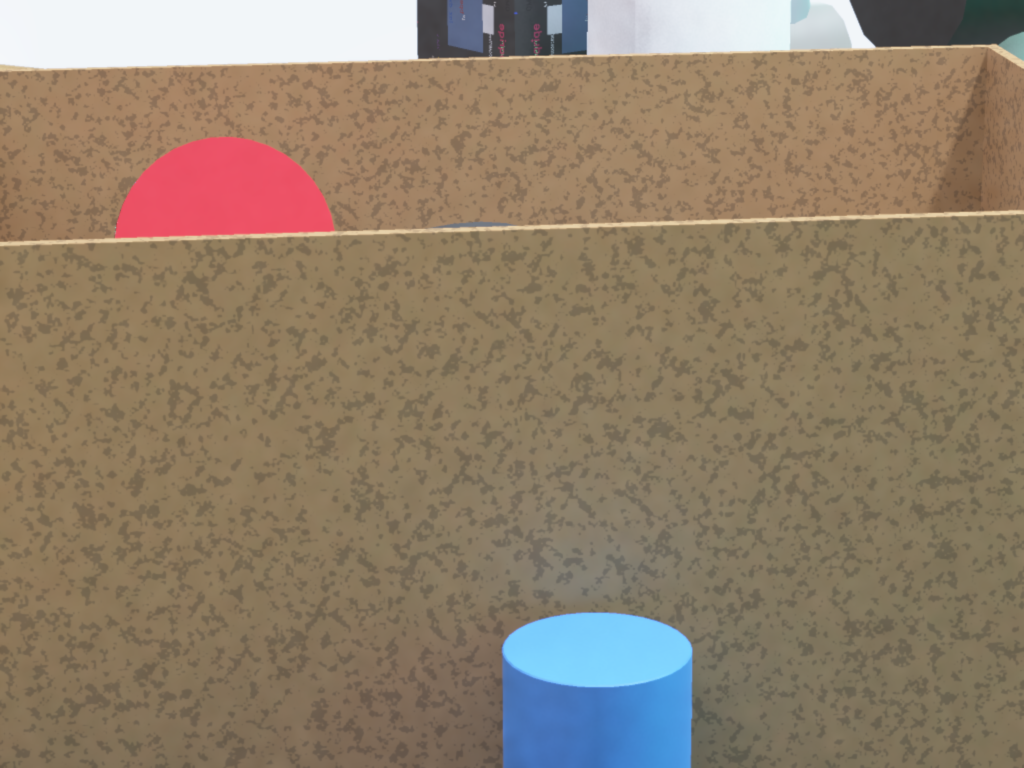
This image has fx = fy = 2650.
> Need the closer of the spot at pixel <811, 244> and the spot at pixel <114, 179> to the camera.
The spot at pixel <811, 244>.
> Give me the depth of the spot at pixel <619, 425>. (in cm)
Approx. 71.2 centimetres.
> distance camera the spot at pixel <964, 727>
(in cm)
Approx. 74.9 centimetres.
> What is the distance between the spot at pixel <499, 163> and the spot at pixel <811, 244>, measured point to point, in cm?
Approx. 26.4 centimetres.
